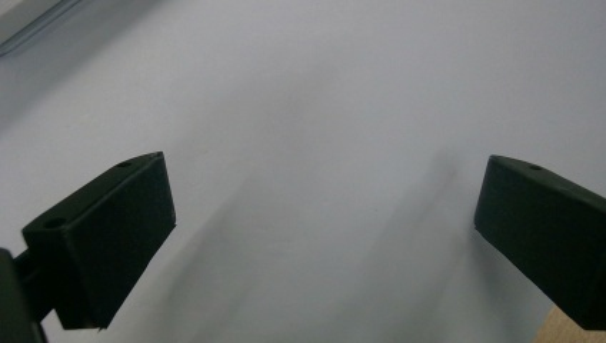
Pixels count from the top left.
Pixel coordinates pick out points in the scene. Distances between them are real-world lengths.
* **point (318, 65) distance from point (175, 255):** 10 centimetres
* **point (502, 323) z distance from camera:** 10 centimetres
* **further back: point (332, 205) or point (87, 112):** Point (87, 112)
* **real distance point (502, 323) to point (203, 123):** 13 centimetres
* **point-to-point distance point (332, 205)–point (233, 99):** 7 centimetres
* **range offset point (203, 123) behind point (175, 255):** 2 centimetres
* **lens-to-point (233, 99) distance:** 14 centimetres
